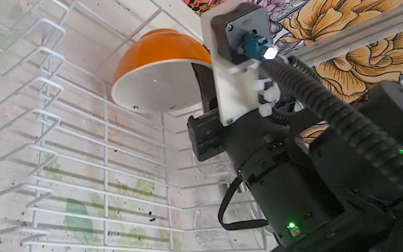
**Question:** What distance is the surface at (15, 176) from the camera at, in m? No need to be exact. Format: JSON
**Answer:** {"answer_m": 0.25}

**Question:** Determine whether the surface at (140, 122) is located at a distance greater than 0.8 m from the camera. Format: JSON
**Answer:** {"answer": false}

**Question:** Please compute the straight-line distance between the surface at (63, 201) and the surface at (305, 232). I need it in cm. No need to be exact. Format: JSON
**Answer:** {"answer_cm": 21}

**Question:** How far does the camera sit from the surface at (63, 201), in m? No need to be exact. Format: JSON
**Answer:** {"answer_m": 0.29}

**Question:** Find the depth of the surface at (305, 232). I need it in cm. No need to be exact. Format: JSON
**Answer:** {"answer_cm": 25}

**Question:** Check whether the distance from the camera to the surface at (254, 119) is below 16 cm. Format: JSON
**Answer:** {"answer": false}

